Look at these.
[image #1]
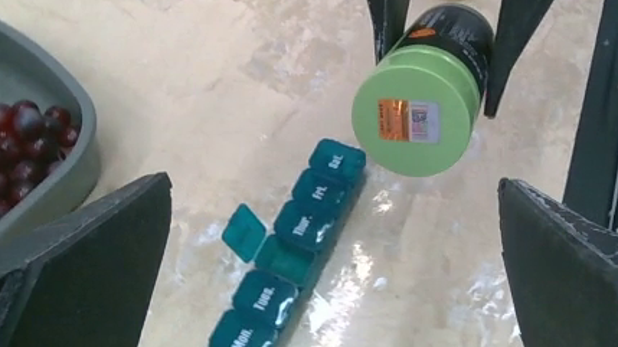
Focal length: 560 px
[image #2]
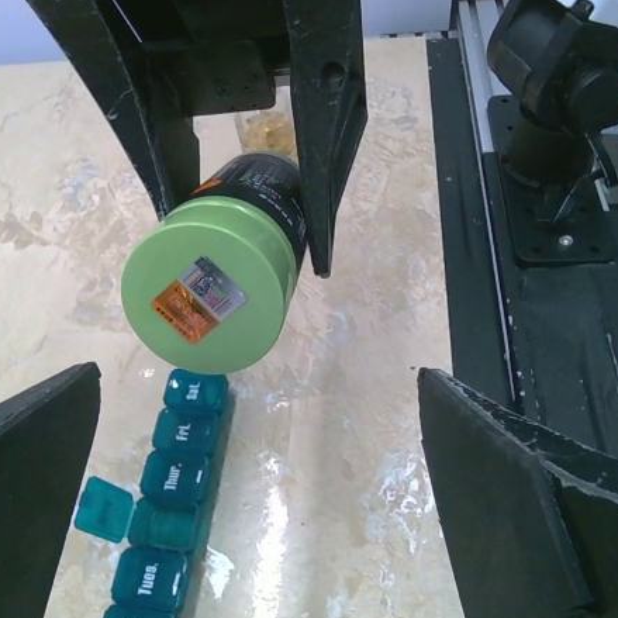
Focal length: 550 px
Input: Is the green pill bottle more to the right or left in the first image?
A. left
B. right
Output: B
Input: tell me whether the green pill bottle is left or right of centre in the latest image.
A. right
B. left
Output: B
